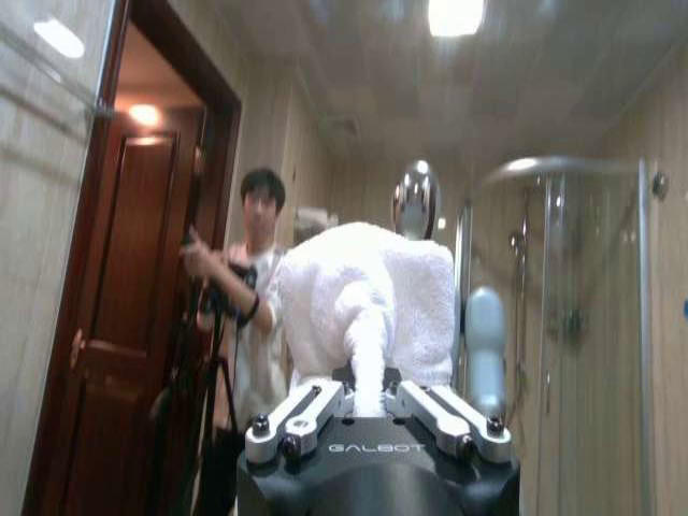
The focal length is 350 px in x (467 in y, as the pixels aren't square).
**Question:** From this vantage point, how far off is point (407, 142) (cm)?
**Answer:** about 250 centimeters

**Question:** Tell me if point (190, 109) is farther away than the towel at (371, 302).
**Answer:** yes

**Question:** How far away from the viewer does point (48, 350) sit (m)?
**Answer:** about 1.03 meters

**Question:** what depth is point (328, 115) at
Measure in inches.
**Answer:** about 92 inches

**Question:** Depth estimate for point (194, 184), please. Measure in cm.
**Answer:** about 185 centimeters

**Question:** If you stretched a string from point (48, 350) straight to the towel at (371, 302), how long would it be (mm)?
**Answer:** about 1264 millimeters

